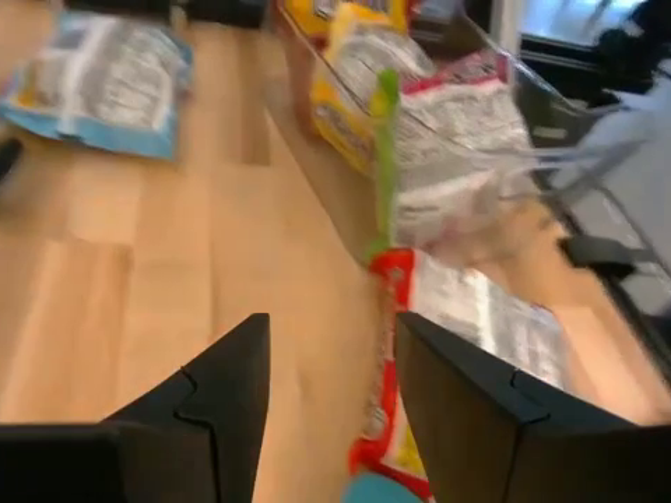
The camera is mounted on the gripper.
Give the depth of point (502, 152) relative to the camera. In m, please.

Roughly 0.28 meters.

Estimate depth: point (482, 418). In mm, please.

Roughly 69 millimeters.

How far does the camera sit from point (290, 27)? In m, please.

Roughly 0.34 meters.

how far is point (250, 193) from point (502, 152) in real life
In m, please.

Roughly 0.16 meters.

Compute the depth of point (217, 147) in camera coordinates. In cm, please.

Roughly 32 centimeters.

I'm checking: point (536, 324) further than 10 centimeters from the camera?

Yes.

